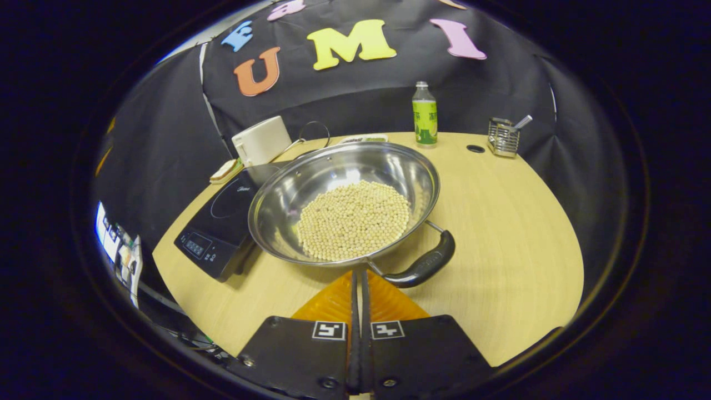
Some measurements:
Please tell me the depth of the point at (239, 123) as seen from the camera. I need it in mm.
740 mm
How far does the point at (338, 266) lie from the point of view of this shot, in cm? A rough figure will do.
15 cm
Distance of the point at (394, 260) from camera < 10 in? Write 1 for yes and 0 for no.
1
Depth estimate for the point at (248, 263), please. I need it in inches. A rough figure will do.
9 in
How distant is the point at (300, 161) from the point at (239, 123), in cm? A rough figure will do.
81 cm
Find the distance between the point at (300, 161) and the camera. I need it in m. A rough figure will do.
0.32 m
